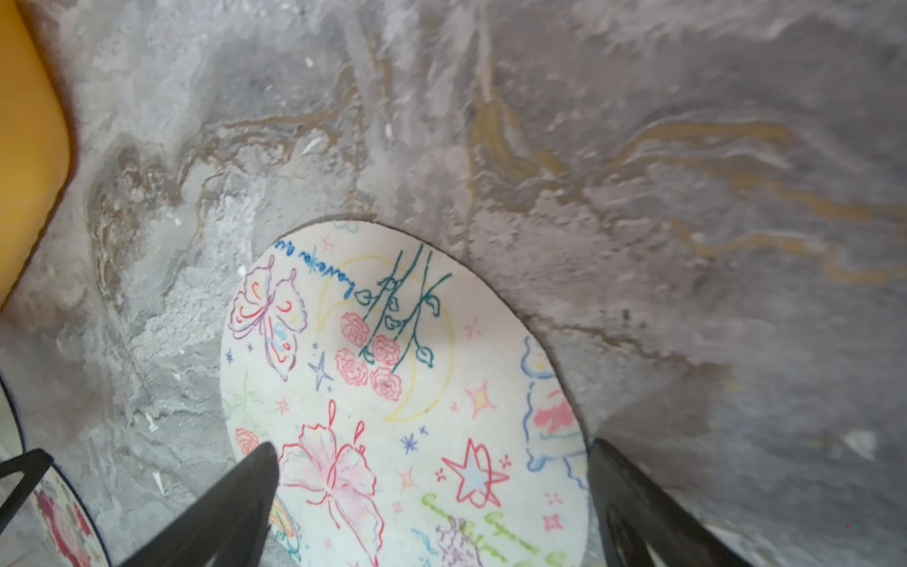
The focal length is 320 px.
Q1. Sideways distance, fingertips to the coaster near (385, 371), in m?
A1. Estimate: 0.021 m left.

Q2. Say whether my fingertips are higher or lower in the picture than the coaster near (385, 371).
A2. The fingertips are lower in the picture.

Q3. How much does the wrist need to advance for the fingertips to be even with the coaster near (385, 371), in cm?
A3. 3.2 cm or so.

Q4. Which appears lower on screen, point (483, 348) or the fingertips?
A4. In the picture, the fingertips appear lower than point (483, 348).

